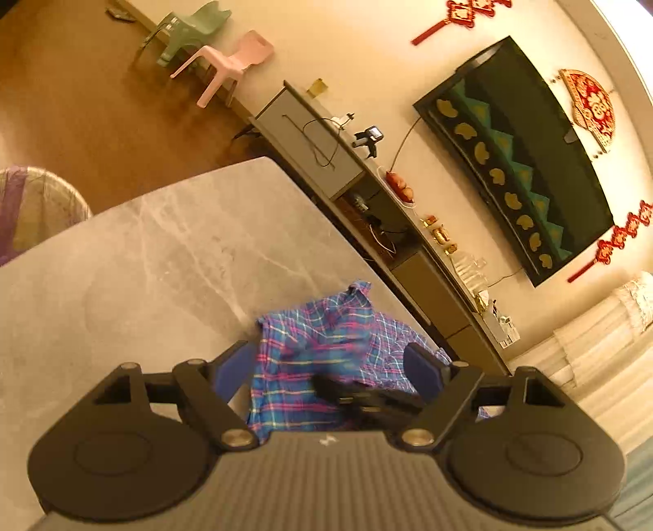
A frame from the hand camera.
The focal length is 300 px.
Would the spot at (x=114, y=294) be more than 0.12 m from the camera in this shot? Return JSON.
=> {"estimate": true}
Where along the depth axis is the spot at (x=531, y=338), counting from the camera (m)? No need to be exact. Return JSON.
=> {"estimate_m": 2.1}
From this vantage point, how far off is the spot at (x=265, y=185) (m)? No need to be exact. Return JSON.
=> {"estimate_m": 0.5}
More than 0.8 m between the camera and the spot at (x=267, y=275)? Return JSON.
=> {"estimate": false}
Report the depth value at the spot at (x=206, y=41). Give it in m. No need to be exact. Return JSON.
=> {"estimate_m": 1.7}
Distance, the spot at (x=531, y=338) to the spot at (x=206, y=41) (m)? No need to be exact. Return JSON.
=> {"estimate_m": 3.6}
